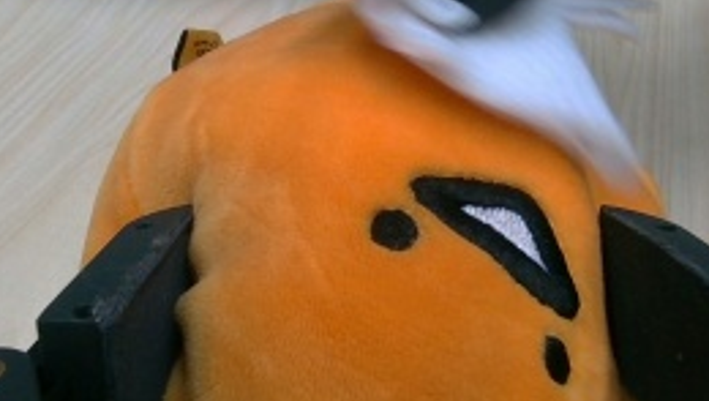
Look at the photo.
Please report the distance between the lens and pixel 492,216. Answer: I'd say 8.1 cm.
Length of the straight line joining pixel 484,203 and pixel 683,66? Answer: approx 22.7 cm
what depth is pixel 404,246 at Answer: About 7.7 cm from the camera.
